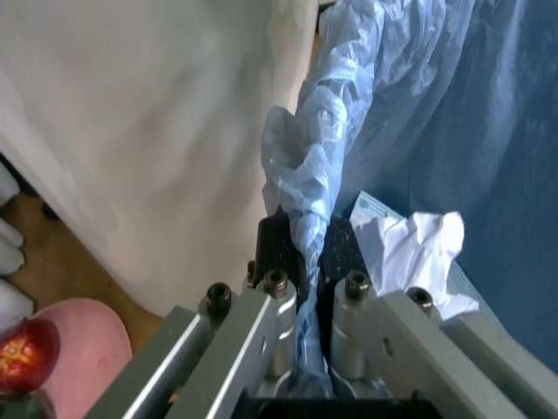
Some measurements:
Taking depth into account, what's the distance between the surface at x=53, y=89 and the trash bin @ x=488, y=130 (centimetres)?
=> 29.2 centimetres
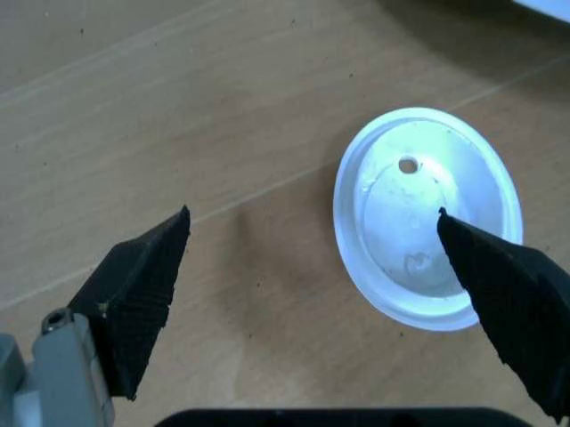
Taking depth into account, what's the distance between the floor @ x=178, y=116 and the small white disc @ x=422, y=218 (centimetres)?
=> 18.3 centimetres
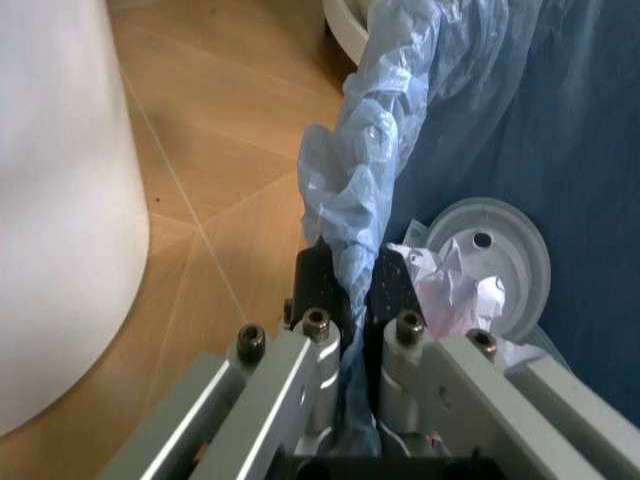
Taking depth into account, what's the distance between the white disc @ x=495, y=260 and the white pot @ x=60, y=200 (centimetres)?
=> 31.2 centimetres
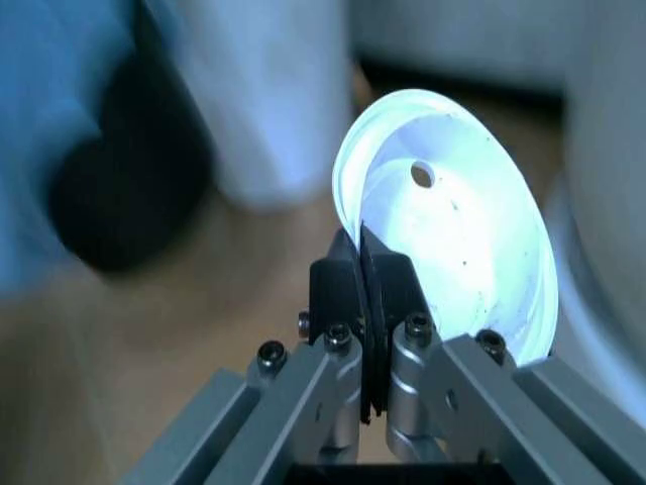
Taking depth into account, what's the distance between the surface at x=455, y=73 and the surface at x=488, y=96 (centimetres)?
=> 8.7 centimetres
